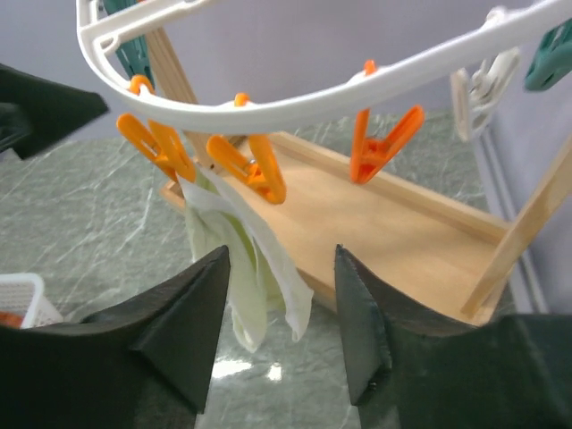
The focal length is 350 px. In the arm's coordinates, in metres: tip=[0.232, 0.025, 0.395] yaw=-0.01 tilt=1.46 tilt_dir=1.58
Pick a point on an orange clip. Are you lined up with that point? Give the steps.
Orange clip: pixel (159, 143)
Going straight down, the gripper lands at: (345, 383)
Gap right in the image ≈ -0.075 m
Gap up in the image ≈ 0.080 m
Image right, in the arm's axes = (cos(yaw), sin(yaw)) = (cos(-0.01), sin(-0.01)) = (1.000, -0.010)
Image up, in the arm's axes = (-sin(yaw), cos(yaw)) = (0.010, 1.000)
Move = gap right × image right + gap up × image up = -0.075 × (1.000, -0.010) + 0.080 × (0.010, 1.000) = (-0.074, 0.081) m
Goal = tip + move = (0.232, 0.025) + (-0.074, 0.081) = (0.158, 0.106) m
Length of the move = √((-0.074)² + 0.081²) = 0.110 m
Lined up (within 0.02 m)? 0.110 ≥ 0.02, so no
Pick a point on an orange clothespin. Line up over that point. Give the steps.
Orange clothespin: pixel (372, 154)
Going straight down, the gripper lands at: (345, 383)
Gap right in the image ≈ 0.046 m
Gap up in the image ≈ 0.066 m
Image right, in the arm's axes = (cos(yaw), sin(yaw)) = (cos(-0.01), sin(-0.01)) = (1.000, -0.010)
Image up, in the arm's axes = (-sin(yaw), cos(yaw)) = (0.010, 1.000)
Move = gap right × image right + gap up × image up = 0.046 × (1.000, -0.010) + 0.066 × (0.010, 1.000) = (0.047, 0.066) m
Goal = tip + move = (0.232, 0.025) + (0.047, 0.066) = (0.279, 0.091) m
Length of the move = √(0.047² + 0.066²) = 0.081 m
Lined up before moving (within 0.02 m)? 0.081 ≥ 0.02, so no
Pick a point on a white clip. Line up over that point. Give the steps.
White clip: pixel (477, 96)
Going straight down, the gripper lands at: (345, 383)
Gap right in the image ≈ 0.106 m
Gap up in the image ≈ 0.092 m
Image right, in the arm's axes = (cos(yaw), sin(yaw)) = (cos(-0.01), sin(-0.01)) = (1.000, -0.010)
Image up, in the arm's axes = (-sin(yaw), cos(yaw)) = (0.010, 1.000)
Move = gap right × image right + gap up × image up = 0.106 × (1.000, -0.010) + 0.092 × (0.010, 1.000) = (0.107, 0.091) m
Goal = tip + move = (0.232, 0.025) + (0.107, 0.091) = (0.339, 0.116) m
Length of the move = √(0.107² + 0.091²) = 0.140 m
Lined up before moving (within 0.02 m)? 0.140 ≥ 0.02, so no
